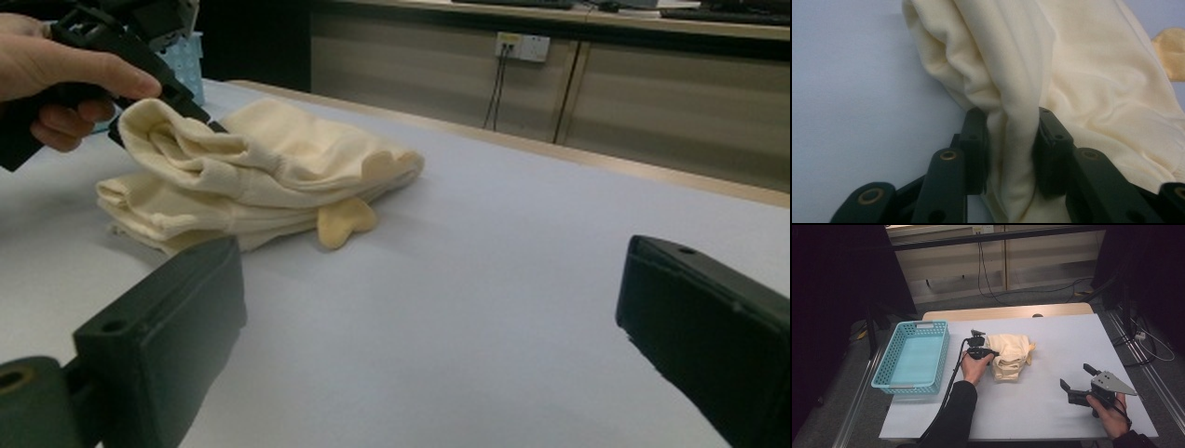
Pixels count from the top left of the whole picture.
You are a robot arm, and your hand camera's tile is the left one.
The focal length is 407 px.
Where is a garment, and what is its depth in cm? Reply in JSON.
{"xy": [268, 176], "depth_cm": 23.3}
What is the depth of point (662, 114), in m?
1.255
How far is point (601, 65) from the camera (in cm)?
128.3
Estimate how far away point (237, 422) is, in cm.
15.7
